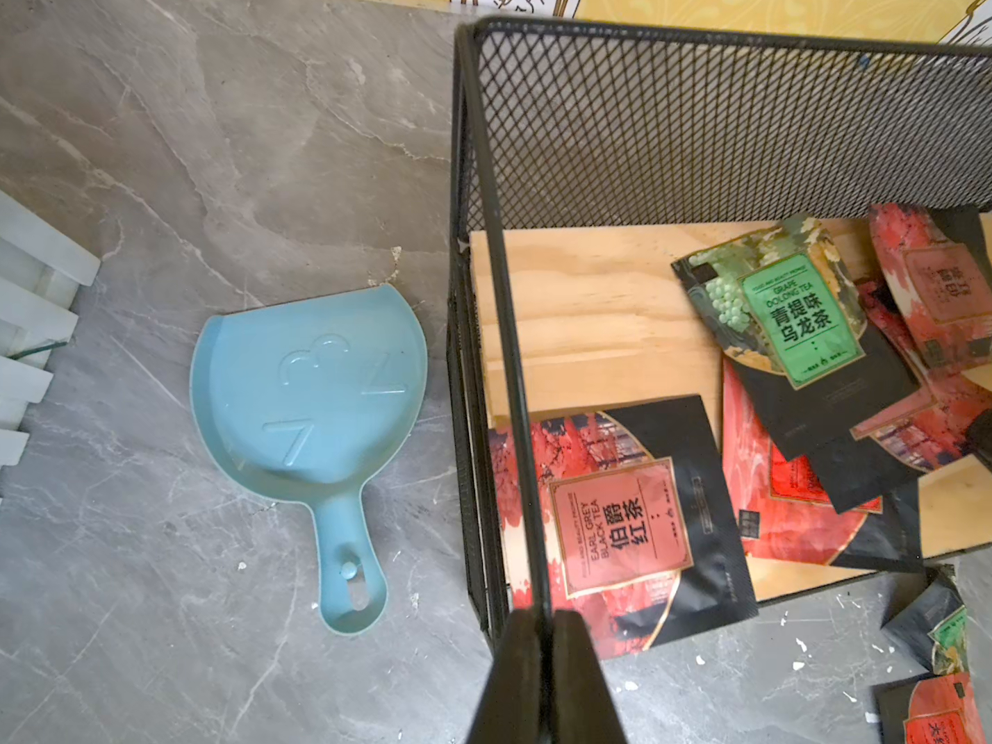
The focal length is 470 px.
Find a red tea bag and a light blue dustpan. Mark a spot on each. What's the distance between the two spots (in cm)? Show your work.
Red tea bag: pixel (913, 424), depth ≈ 19.1 cm
Light blue dustpan: pixel (306, 381), depth ≈ 31.7 cm
Gap across the image ≈ 31.0 cm
Depth gap = 31.7 - 19.1 = 12.6 cm
Distance = √(gap across the image² + depth gap²) = √(31.0² + 12.6²) = 33.5 cm
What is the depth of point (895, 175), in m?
0.202
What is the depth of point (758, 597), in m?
0.169
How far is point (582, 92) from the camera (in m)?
0.142
